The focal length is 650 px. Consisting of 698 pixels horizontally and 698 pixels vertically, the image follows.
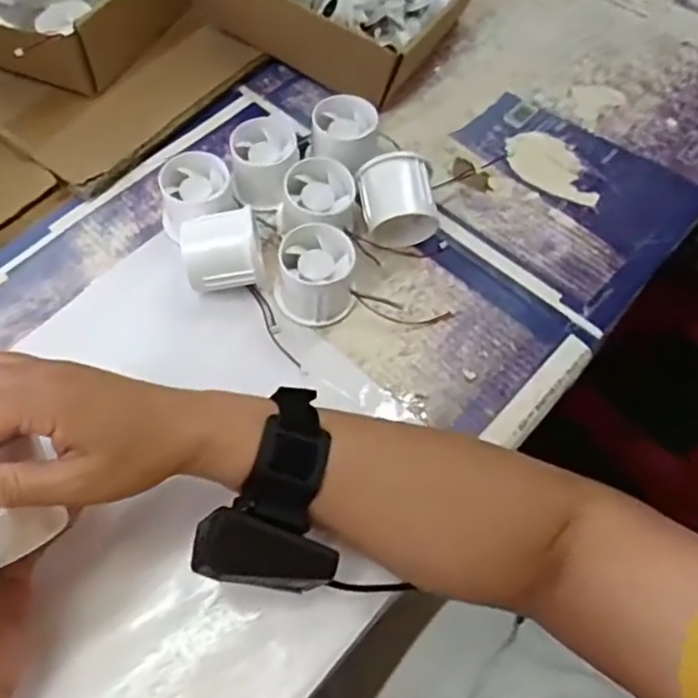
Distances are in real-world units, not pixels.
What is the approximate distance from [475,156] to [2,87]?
43.5cm

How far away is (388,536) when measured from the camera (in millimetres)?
354

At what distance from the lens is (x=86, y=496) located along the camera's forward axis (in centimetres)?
30.0

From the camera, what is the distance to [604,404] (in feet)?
3.556

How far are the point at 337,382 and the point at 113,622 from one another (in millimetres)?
193

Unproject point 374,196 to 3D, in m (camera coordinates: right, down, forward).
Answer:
(0.018, -0.112, 0.465)

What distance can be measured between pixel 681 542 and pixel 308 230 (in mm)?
275

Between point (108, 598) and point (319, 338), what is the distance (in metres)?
0.205

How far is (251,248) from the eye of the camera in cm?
42.1

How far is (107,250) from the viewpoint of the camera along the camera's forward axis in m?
0.477

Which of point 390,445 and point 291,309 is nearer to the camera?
point 390,445

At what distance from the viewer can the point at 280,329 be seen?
454 millimetres

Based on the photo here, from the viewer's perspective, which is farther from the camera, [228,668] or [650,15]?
[650,15]

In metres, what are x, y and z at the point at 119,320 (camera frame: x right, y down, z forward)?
(-0.162, -0.020, 0.444)

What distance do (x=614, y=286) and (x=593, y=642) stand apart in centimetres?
25.0

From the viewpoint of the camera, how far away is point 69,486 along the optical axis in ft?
0.972

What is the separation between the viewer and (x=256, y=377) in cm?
43.8

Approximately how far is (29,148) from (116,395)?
0.318 m

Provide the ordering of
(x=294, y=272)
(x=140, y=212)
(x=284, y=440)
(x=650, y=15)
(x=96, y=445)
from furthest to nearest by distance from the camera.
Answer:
(x=650, y=15) > (x=140, y=212) > (x=294, y=272) > (x=284, y=440) > (x=96, y=445)

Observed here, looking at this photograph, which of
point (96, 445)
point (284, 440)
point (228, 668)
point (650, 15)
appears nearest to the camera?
point (96, 445)

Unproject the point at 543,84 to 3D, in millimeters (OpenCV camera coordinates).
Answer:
(174, -240, 578)

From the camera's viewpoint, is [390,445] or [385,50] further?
[385,50]

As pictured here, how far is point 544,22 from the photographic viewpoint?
630 millimetres
